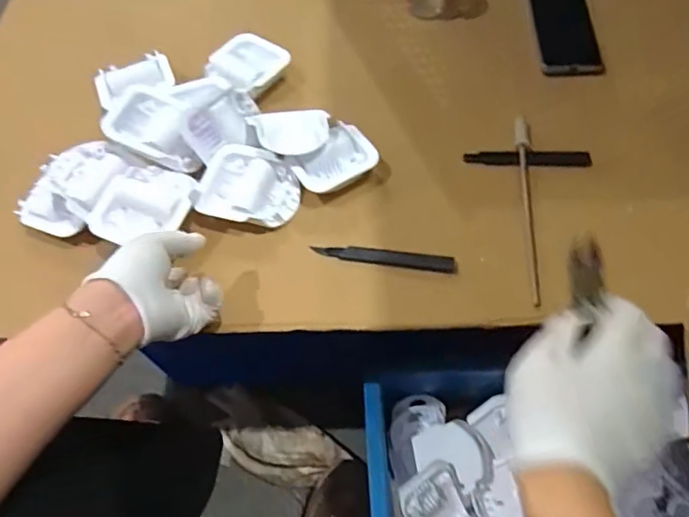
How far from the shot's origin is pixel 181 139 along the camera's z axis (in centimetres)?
59.5

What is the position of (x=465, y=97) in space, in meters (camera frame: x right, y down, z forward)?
(0.147, -0.195, 0.631)

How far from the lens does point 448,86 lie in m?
0.648

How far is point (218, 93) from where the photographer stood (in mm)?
600

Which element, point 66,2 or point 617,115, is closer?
point 617,115

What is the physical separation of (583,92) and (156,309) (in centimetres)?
52.7

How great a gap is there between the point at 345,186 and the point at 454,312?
0.183m

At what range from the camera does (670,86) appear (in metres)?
0.613

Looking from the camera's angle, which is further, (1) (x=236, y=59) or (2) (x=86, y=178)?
(1) (x=236, y=59)

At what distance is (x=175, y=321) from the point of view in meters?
0.438

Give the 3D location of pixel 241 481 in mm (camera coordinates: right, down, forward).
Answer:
(-157, 342, 823)

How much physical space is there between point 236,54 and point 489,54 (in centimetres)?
31.8

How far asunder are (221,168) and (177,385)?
445 millimetres

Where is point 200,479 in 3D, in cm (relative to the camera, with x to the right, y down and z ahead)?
(-20.3, 31.4, 76.8)

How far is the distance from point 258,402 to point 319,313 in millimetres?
413

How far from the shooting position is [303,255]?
0.554m

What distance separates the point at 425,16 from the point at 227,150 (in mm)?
335

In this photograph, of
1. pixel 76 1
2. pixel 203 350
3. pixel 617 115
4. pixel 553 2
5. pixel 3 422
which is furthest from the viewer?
pixel 76 1

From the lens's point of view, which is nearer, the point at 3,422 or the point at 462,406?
the point at 3,422

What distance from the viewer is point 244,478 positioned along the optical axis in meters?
0.827

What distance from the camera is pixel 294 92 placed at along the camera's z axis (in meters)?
0.665

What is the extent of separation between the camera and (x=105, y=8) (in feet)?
3.772

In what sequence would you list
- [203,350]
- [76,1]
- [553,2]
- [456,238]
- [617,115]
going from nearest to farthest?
[456,238]
[617,115]
[553,2]
[203,350]
[76,1]
